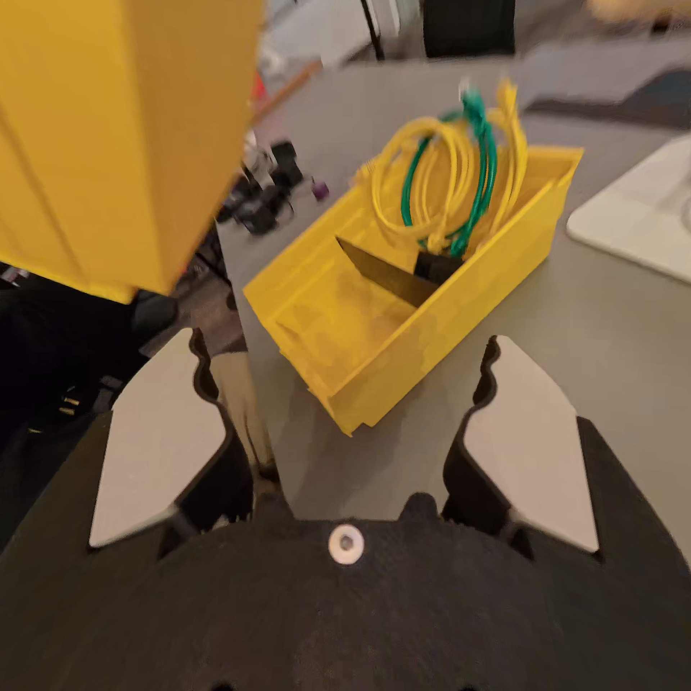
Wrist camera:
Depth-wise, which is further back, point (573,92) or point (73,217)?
point (573,92)
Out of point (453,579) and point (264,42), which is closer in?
point (453,579)
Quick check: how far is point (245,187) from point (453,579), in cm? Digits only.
99.9
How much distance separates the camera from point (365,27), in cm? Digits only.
390.6
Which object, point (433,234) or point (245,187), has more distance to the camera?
point (245,187)
